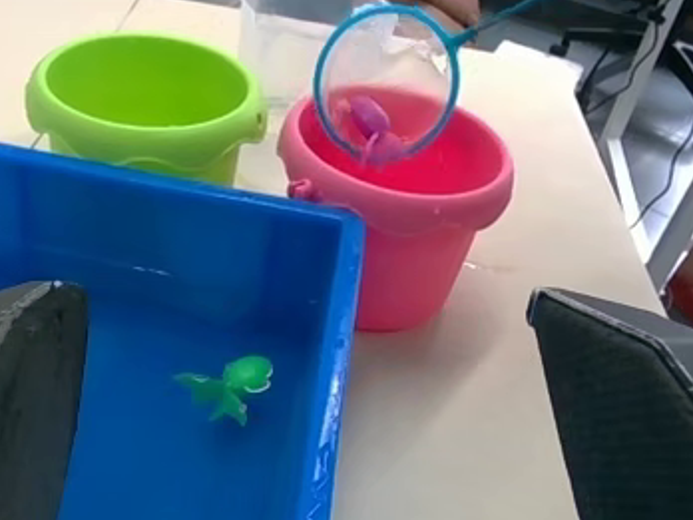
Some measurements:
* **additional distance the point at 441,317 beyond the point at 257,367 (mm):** 91
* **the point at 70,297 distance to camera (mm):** 89
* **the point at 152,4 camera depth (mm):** 767
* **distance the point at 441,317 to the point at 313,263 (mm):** 108
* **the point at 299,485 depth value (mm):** 231
